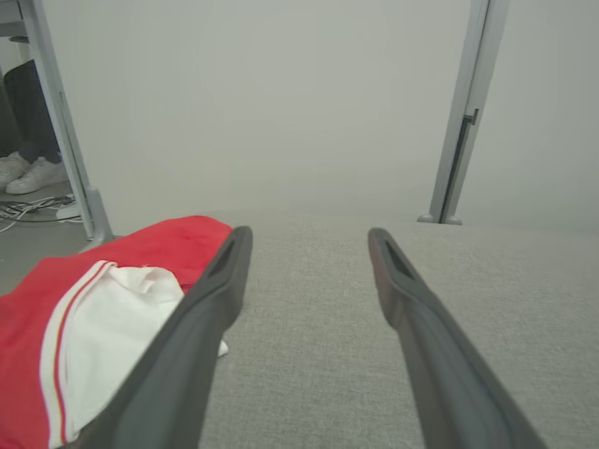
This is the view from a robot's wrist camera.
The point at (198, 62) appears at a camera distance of 27.7 in.
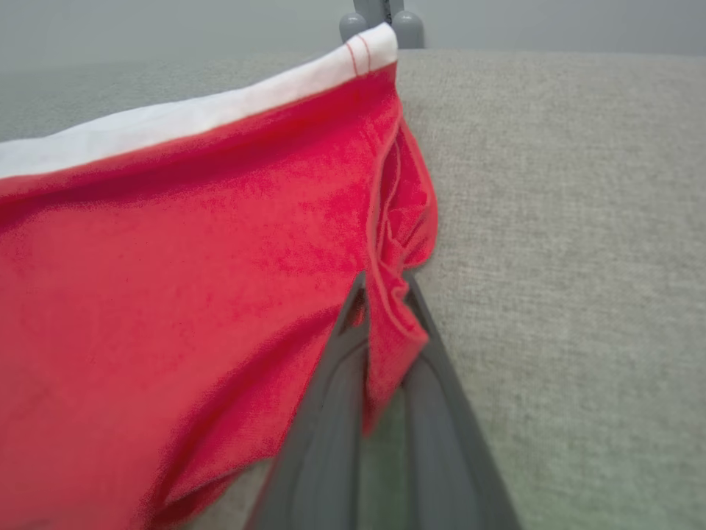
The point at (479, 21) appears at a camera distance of 15.7 in.
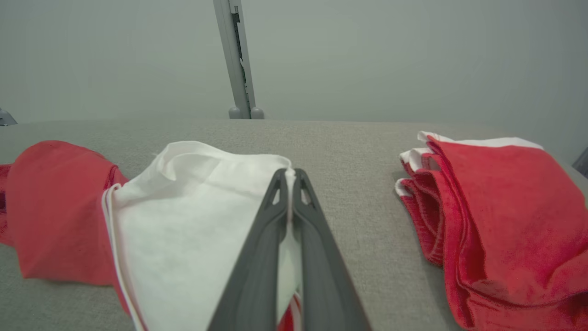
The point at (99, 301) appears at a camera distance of 6.0 in.
